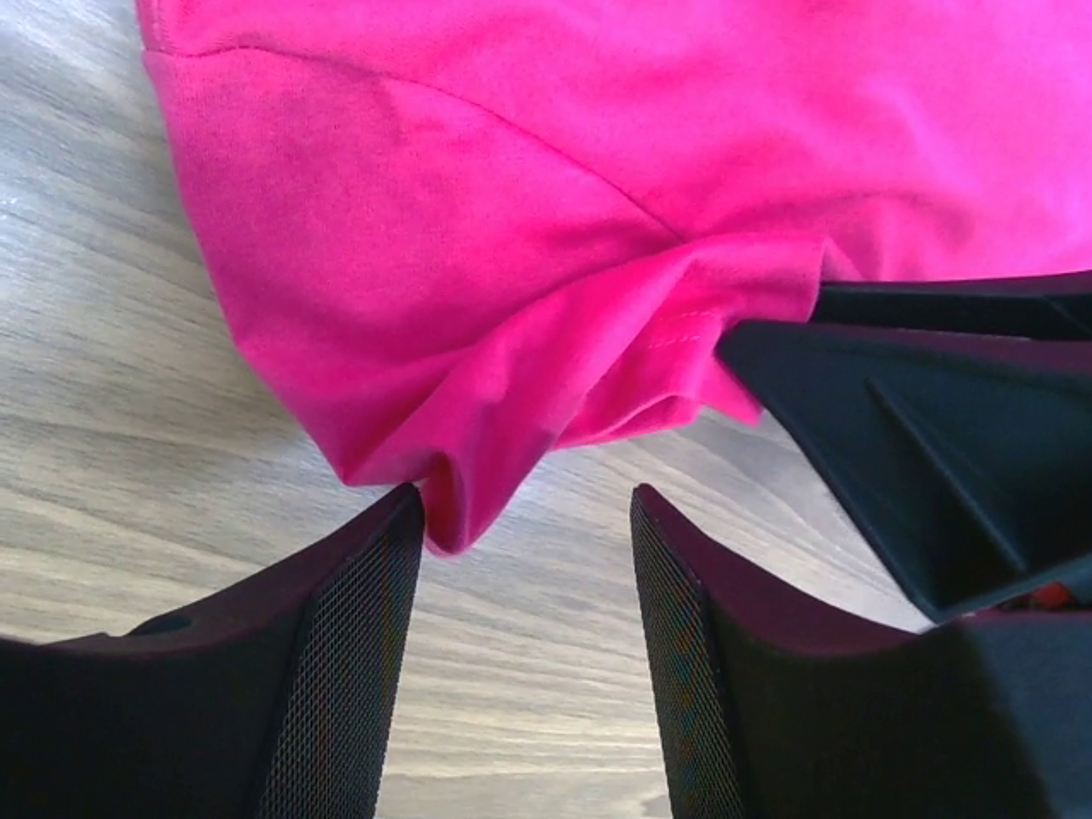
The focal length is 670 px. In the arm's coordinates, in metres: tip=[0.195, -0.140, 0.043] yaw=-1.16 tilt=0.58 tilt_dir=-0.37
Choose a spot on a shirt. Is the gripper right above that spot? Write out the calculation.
Shirt: pixel (598, 171)
Where the gripper would land: (520, 485)
Error right in the image ≈ 0.032 m
Error up in the image ≈ 0.063 m
Image right, in the arm's axes = (cos(yaw), sin(yaw)) = (cos(-1.16), sin(-1.16)) = (0.399, -0.917)
Image up, in the arm's axes = (-sin(yaw), cos(yaw)) = (0.917, 0.399)
Move = error right × image right + error up × image up = 0.032 × (0.399, -0.917) + 0.063 × (0.917, 0.399) = (0.071, -0.004) m
Goal = tip + move = (0.195, -0.140) + (0.071, -0.004) = (0.266, -0.144) m
Distance to move = √(0.071² + (-0.004)²) = 0.071 m
Lined up (within 0.02 m)? 0.071 ≥ 0.02, so no
